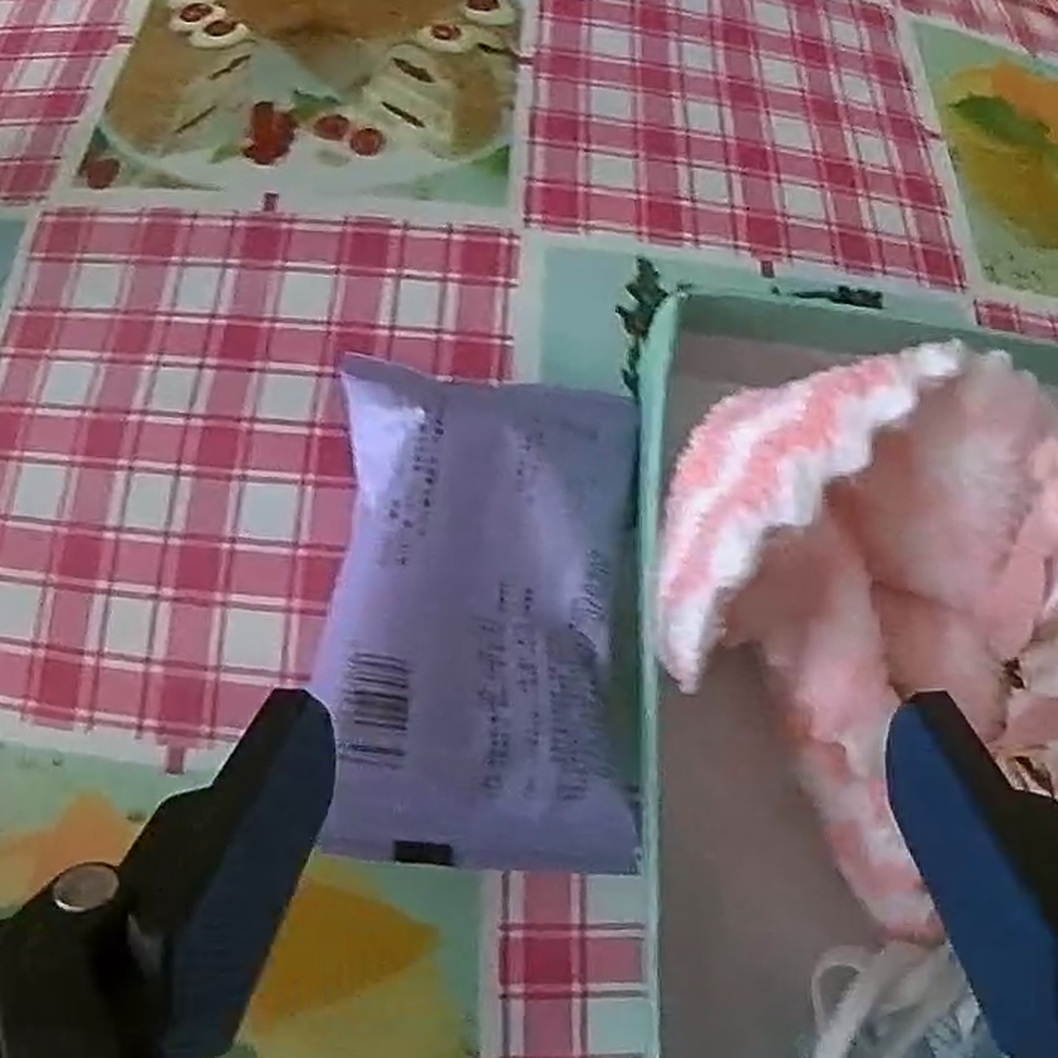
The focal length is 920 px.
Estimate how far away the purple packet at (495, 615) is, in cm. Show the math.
Actual size ≈ 5.1 cm
Edge pixels: (330, 615), (610, 615)
Size in pixels = 610 − 330 = 280 px
Distance = focal length × actual size ÷ size in pixels = 920 × 5.1 ÷ 280 = 16.8 cm
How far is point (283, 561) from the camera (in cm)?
17.2
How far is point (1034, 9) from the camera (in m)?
0.311
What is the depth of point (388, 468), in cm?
16.6
